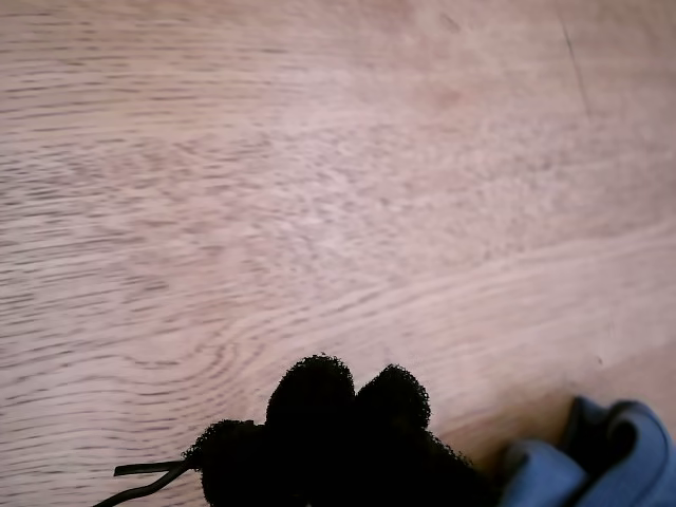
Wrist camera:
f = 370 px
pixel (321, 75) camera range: 7.4 inches
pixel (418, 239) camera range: 7.7 inches
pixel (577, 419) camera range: 8.1 inches
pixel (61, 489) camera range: 5.3 inches
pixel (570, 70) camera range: 9.5 inches
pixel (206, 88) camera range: 6.6 inches
